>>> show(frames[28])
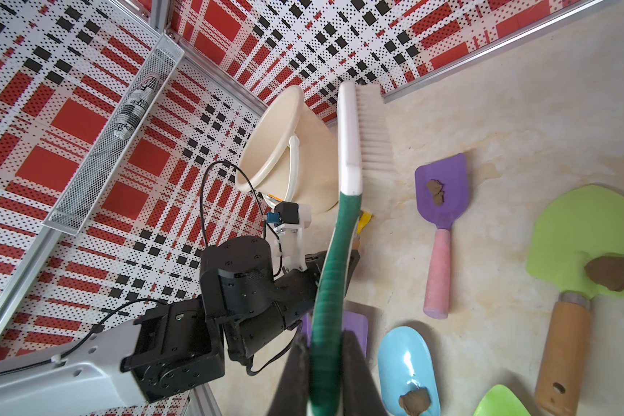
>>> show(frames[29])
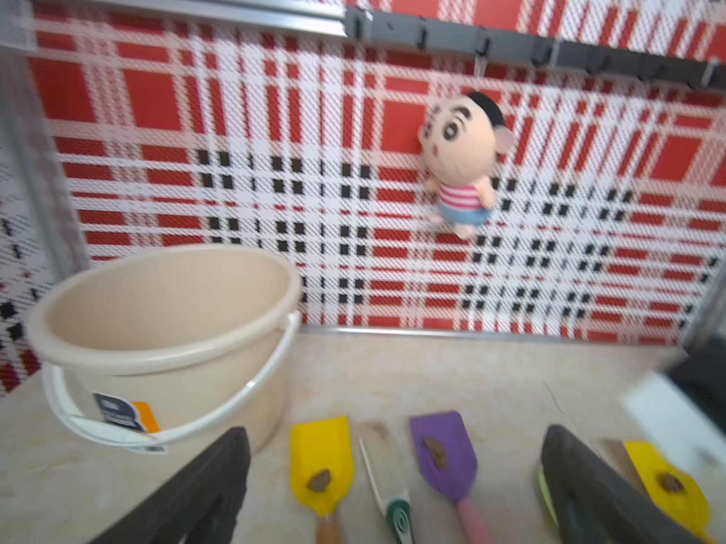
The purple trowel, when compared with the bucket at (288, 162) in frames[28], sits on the right.
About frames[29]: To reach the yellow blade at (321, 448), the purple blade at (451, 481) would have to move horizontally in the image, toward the left.
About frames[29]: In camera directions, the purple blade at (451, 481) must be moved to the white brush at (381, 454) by 3.1 in to the left, 0.5 in up and 1.0 in forward.
